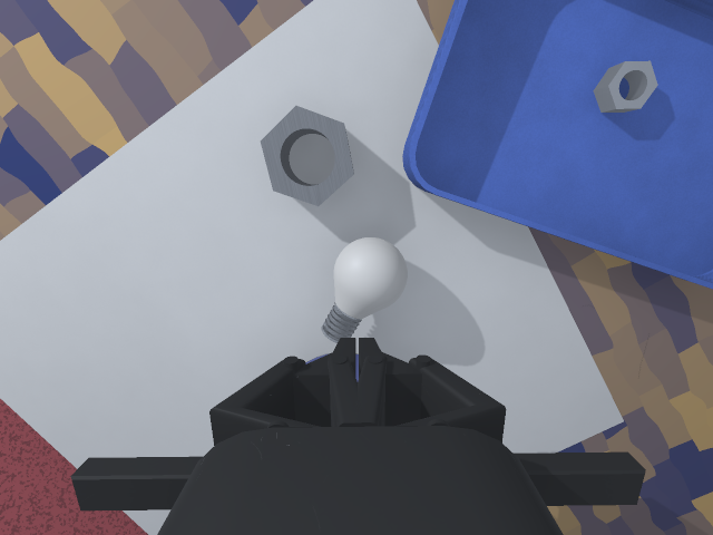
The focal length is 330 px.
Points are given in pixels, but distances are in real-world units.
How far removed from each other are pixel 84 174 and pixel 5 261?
0.072m

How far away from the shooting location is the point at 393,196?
0.576 ft

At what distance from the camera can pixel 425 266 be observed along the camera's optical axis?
18.6 cm

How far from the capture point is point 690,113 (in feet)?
0.530

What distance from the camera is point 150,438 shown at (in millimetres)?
219

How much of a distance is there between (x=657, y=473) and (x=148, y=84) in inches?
15.26

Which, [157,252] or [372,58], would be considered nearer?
[372,58]

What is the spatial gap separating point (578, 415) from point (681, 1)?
0.222m

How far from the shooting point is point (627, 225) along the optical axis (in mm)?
177

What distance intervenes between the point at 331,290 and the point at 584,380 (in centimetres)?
16.7

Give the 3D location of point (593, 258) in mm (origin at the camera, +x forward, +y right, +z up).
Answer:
(185, 132, 5)

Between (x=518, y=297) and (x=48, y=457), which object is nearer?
(x=518, y=297)

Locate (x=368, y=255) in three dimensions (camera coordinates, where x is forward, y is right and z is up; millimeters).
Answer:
(152, 5, 5)

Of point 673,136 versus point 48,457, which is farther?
point 48,457

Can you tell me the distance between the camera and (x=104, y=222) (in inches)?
7.06

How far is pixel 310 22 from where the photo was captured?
15.4 centimetres

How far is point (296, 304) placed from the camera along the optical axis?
19.3cm
